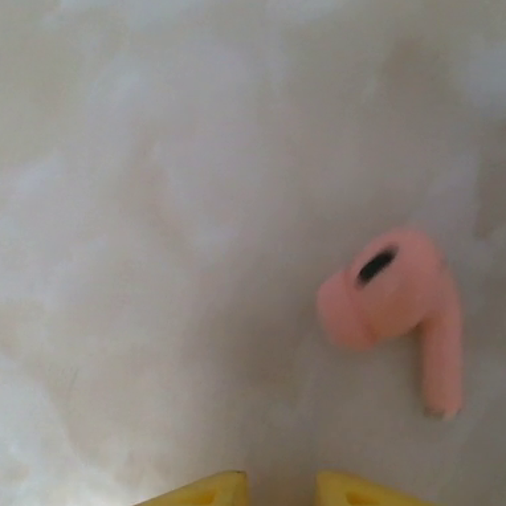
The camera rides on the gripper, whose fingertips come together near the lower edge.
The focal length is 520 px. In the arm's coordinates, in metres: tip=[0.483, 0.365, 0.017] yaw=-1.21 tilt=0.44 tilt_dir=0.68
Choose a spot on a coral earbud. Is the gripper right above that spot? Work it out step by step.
Coral earbud: pixel (398, 288)
Going straight down, the gripper lands at: (283, 492)
Offset right in the image ≈ 0.020 m
Offset up in the image ≈ 0.038 m
Image right, in the arm's axes = (cos(yaw), sin(yaw)) = (cos(-1.21), sin(-1.21)) = (0.353, -0.936)
Image up, in the arm's axes = (-sin(yaw), cos(yaw)) = (0.936, 0.353)
Move = offset right * image right + offset up * image up = 0.020 * (0.353, -0.936) + 0.038 * (0.936, 0.353) = (0.043, -0.005) m
New position = tip + move = (0.483, 0.365) + (0.043, -0.005) = (0.526, 0.360) m
Length of the move = sqrt(0.043^2 + (-0.005)^2) = 0.043 m
Lined up (within 0.02 m)? 0.043 >= 0.02, so no
